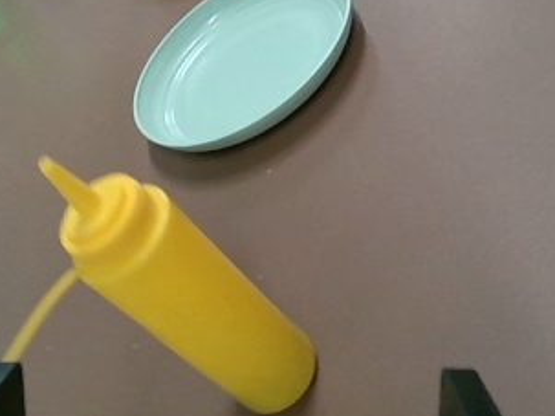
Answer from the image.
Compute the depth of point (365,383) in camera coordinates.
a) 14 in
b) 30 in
a
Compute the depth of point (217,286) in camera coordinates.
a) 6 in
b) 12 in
b
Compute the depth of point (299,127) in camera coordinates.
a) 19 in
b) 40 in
a
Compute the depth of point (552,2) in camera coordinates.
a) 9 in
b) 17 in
b
